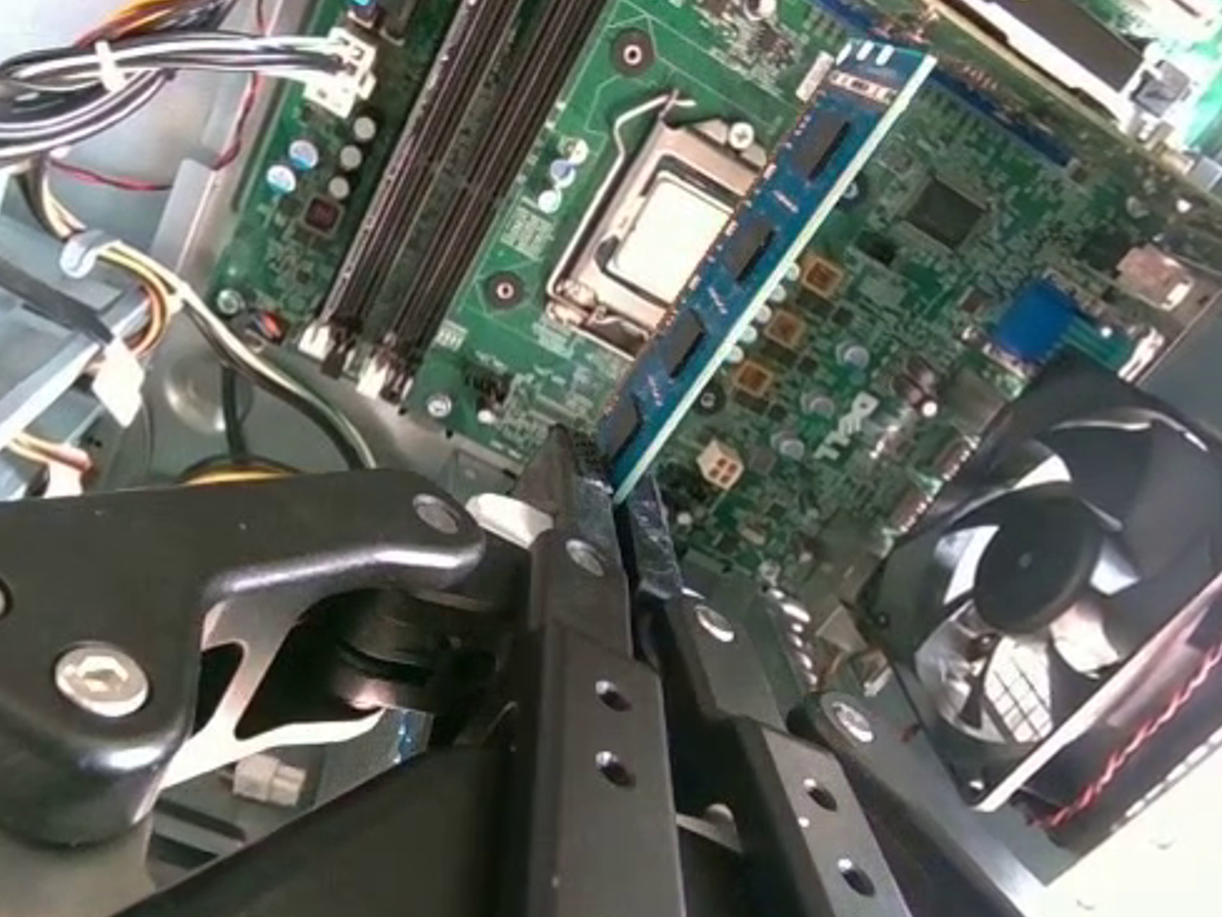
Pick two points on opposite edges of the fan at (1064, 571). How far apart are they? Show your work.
Actual size ≈ 9.2 cm
Edge pixels: (933, 734), (1183, 424)
Size in pixels = √((1183 - 933)² + (734 - 424)²) = 398 px
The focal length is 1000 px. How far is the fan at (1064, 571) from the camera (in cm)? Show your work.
Distance from the camera = focal length · actual size / size in pixels = 1000 · 9.2 / 398 = 23.1 cm
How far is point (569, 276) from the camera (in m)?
0.300
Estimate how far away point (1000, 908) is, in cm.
9.8
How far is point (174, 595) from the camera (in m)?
0.086
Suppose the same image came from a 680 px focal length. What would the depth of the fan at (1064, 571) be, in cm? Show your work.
Distance from the camera = focal length · actual size / size in pixels = 680 · 9.2 / 398 = 15.7 cm
